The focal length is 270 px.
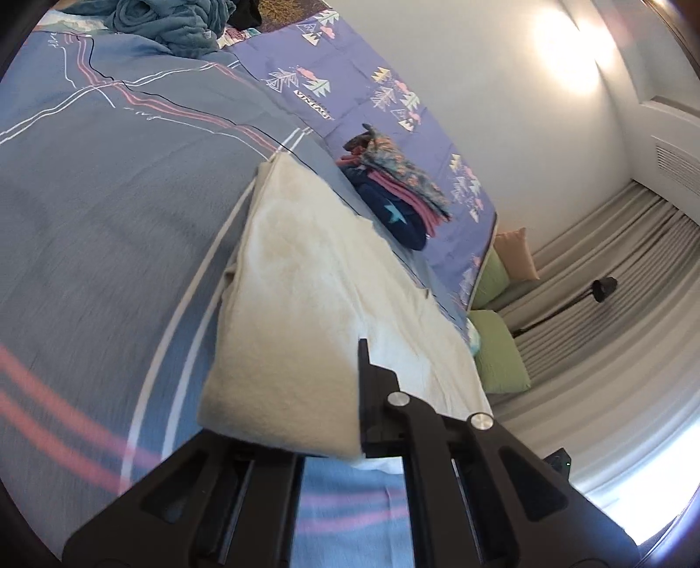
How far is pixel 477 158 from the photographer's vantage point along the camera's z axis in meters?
1.318

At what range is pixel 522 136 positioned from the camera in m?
1.196

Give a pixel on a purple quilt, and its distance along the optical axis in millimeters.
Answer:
(350, 88), 901 millimeters

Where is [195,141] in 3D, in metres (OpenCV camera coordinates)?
(-0.143, -0.126, 0.195)

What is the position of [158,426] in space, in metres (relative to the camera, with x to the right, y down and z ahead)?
(-0.068, 0.053, 0.066)

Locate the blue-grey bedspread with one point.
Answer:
(109, 209)

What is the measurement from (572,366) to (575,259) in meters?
0.740

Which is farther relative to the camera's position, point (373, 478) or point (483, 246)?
point (483, 246)

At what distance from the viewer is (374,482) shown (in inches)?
5.05

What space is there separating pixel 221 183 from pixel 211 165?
26mm

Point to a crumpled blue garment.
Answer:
(175, 22)

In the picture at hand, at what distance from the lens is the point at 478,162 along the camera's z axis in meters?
1.329

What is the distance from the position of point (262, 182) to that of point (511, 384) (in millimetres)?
1300

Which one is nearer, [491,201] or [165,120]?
[165,120]

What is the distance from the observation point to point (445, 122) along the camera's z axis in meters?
1.209

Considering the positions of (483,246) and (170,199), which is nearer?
(170,199)

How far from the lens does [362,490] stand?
11.8 cm

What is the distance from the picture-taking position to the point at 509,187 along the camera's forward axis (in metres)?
1.397

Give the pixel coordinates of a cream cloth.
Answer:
(315,315)

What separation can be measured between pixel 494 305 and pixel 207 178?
1.839m

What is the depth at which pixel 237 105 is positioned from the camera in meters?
0.339
